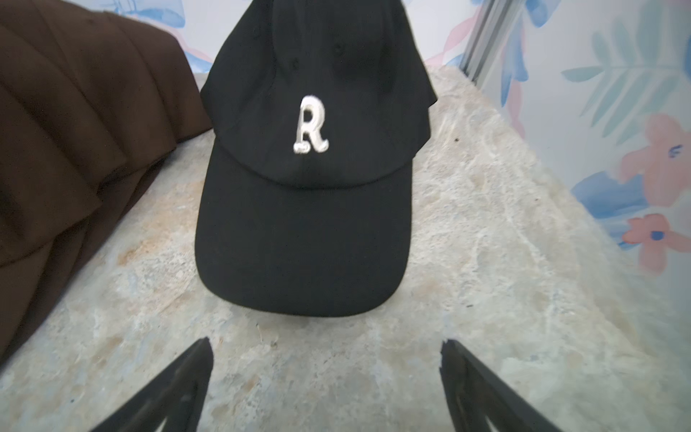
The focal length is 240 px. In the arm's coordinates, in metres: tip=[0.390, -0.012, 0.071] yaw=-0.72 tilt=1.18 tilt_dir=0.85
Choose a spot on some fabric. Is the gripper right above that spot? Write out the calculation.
Fabric: pixel (102, 102)
Going straight down, the gripper lands at: (329, 381)
Gap right in the image: about -0.174 m
Gap up in the image: about 0.152 m
Image right, in the arm's axes = (cos(yaw), sin(yaw)) = (cos(-0.72), sin(-0.72)) = (0.752, -0.659)
Image up, in the arm's axes = (-sin(yaw), cos(yaw)) = (0.659, 0.752)
Move = gap right * image right + gap up * image up = -0.174 * (0.752, -0.659) + 0.152 * (0.659, 0.752) = (-0.031, 0.229) m
Goal = tip + move = (0.390, -0.012) + (-0.031, 0.229) = (0.359, 0.217) m
Length of the move = sqrt((-0.031)^2 + 0.229^2) = 0.231 m
Lined up (within 0.02 m)? 0.231 >= 0.02, so no
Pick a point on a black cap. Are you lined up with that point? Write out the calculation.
Black cap: pixel (317, 93)
Going straight down, the gripper lands at: (329, 381)
Gap right in the image: about -0.011 m
Gap up in the image: about 0.132 m
Image right, in the arm's axes = (cos(yaw), sin(yaw)) = (cos(-0.72), sin(-0.72)) = (0.752, -0.659)
Image up, in the arm's axes = (-sin(yaw), cos(yaw)) = (0.659, 0.752)
Move = gap right * image right + gap up * image up = -0.011 * (0.752, -0.659) + 0.132 * (0.659, 0.752) = (0.079, 0.107) m
Goal = tip + move = (0.390, -0.012) + (0.079, 0.107) = (0.469, 0.095) m
Length of the move = sqrt(0.079^2 + 0.107^2) = 0.133 m
Lined up (within 0.02 m)? 0.133 >= 0.02, so no
